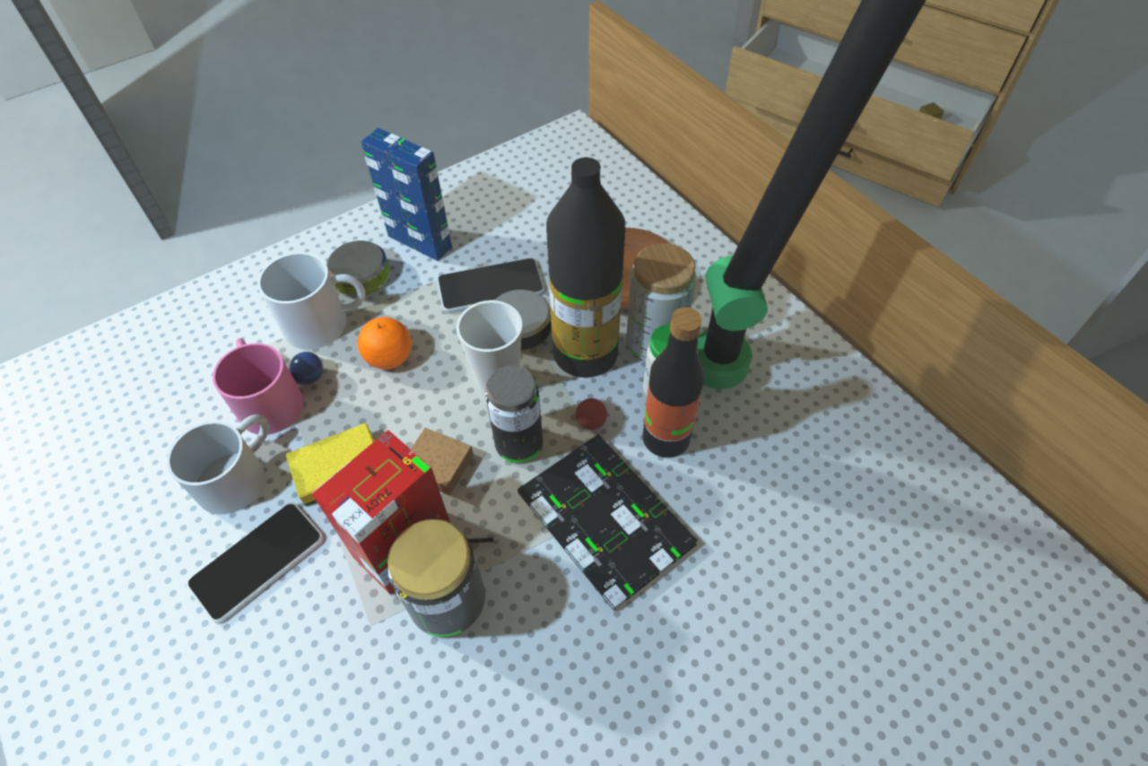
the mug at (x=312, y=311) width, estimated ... 0.126 metres.
